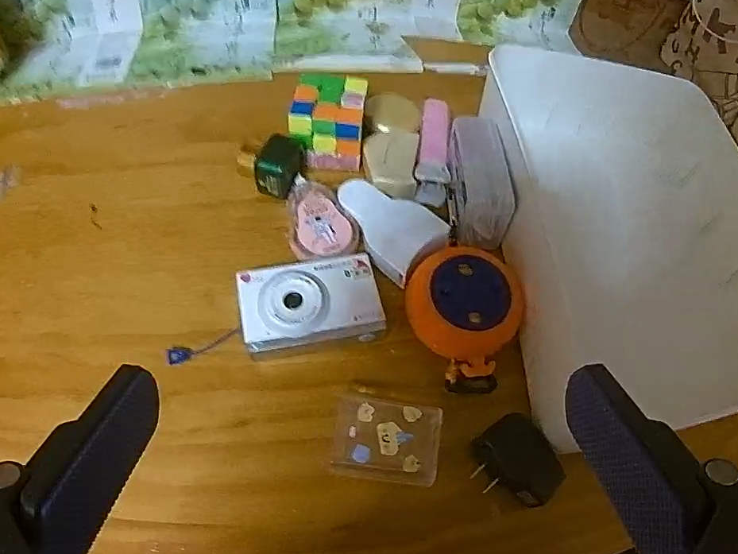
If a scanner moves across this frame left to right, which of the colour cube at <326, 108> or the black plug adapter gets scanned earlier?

The colour cube.

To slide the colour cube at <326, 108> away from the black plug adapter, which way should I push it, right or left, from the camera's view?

Left.

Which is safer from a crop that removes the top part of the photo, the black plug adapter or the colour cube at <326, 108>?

The black plug adapter.

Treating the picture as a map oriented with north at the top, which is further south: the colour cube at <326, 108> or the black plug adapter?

The black plug adapter.

